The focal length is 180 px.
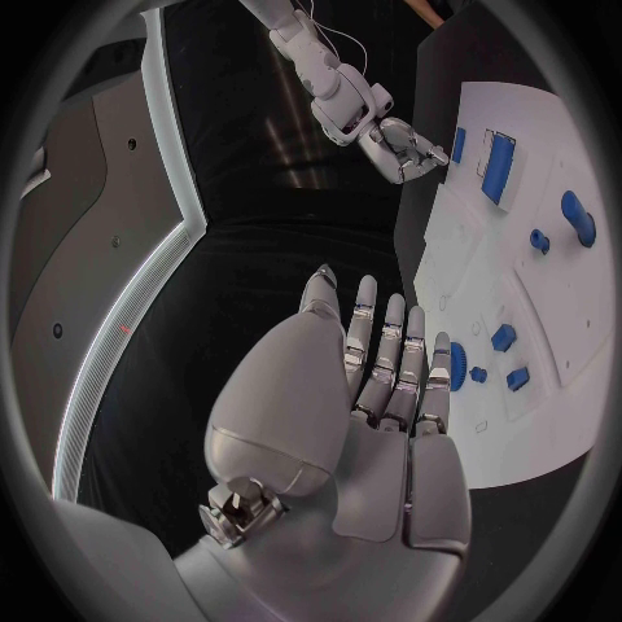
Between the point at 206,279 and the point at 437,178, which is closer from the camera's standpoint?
the point at 437,178

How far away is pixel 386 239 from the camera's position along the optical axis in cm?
117.7

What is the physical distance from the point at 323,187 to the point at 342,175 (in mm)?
155

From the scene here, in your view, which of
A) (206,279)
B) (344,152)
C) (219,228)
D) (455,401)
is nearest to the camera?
(455,401)

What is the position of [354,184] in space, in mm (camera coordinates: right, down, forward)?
(280, -684, 1034)

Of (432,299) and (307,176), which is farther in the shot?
(307,176)

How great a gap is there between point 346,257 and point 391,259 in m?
0.301

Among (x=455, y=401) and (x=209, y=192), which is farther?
(x=209, y=192)

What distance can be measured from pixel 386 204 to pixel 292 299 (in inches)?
32.09

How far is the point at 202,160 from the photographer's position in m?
1.125

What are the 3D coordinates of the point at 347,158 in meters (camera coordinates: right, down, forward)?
(0.224, -0.773, 0.931)

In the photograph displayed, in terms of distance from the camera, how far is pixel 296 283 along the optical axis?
3.394 ft

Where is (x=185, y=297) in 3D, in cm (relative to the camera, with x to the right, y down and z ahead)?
(-91.7, -9.5, 109.4)

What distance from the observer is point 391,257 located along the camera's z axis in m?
1.076

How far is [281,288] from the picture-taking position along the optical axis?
40.51 inches

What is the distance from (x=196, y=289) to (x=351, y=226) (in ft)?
3.975

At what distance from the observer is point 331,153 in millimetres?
938

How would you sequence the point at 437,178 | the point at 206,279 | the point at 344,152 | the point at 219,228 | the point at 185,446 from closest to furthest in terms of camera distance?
the point at 437,178, the point at 185,446, the point at 344,152, the point at 206,279, the point at 219,228

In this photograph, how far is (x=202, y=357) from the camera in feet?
2.767

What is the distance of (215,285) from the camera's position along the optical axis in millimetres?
1115

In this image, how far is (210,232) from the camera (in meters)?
1.523

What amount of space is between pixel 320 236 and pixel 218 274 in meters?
0.784

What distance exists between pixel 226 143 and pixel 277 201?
1.855 feet
